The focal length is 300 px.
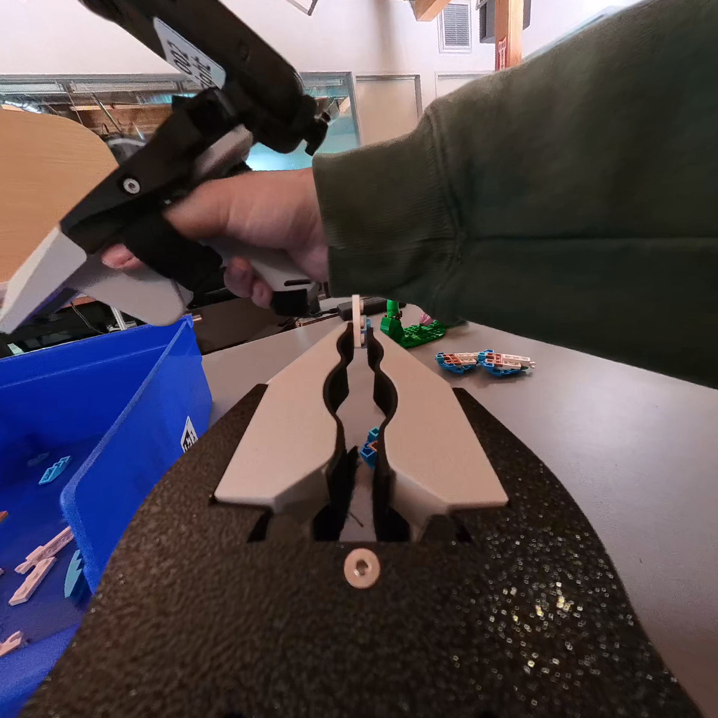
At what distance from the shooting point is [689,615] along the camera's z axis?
0.394ft

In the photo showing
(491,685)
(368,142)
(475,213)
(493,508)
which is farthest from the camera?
(368,142)

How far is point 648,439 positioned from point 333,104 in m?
4.659

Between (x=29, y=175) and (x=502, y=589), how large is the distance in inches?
25.44

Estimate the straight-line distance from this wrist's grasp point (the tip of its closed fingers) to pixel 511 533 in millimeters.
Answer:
110

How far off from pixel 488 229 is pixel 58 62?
170.65 inches

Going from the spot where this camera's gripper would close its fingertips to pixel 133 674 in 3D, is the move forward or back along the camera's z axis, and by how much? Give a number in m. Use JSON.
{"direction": "back", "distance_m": 0.113}

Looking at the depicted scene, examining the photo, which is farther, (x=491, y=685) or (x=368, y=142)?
(x=368, y=142)

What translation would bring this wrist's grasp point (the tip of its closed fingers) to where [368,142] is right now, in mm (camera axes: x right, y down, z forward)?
(117, -2757, 3702)

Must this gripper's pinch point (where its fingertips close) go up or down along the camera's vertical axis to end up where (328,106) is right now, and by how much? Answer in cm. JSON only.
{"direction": "up", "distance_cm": 274.7}

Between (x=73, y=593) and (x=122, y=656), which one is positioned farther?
(x=73, y=593)

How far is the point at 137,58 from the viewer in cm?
275.0

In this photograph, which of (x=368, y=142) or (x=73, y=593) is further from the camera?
(x=368, y=142)

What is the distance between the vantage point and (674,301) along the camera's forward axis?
0.329 feet

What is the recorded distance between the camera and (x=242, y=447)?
0.247 ft

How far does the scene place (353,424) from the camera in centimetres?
27.1

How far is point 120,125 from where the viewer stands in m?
3.498

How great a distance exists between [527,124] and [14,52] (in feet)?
14.457

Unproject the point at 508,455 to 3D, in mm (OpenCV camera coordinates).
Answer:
(37, 24, 74)

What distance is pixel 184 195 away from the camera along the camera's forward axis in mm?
141

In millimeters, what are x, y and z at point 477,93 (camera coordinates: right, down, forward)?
(46, -103, 117)

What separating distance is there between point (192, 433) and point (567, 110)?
0.292 meters

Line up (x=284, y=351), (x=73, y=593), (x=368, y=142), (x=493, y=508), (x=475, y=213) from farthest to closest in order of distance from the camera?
(x=368, y=142), (x=284, y=351), (x=73, y=593), (x=475, y=213), (x=493, y=508)

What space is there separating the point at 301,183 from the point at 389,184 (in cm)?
4.6

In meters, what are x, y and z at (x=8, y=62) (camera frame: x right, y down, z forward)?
(-2.852, -2.411, 2.451)

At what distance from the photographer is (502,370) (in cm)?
29.7

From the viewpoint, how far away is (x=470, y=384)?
0.983 feet
